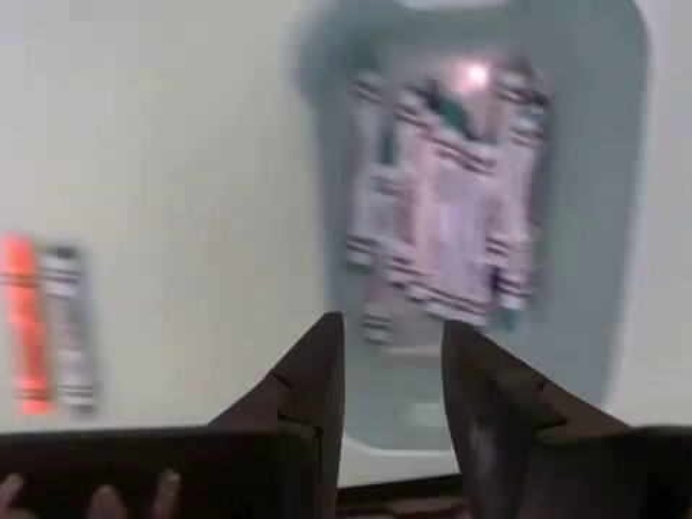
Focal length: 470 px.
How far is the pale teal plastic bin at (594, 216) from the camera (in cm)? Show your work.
Real size ≈ 13.4 cm
Edge pixels: (324, 224), (629, 224)
Apparent size = 629 - 324 = 305 px
Distance from the camera = focal length * real size / apparent size = 470 * 13.4 / 305 = 20.6 cm
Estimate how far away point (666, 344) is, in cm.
21.9
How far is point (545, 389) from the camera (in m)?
0.071
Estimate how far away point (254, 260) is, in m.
0.217
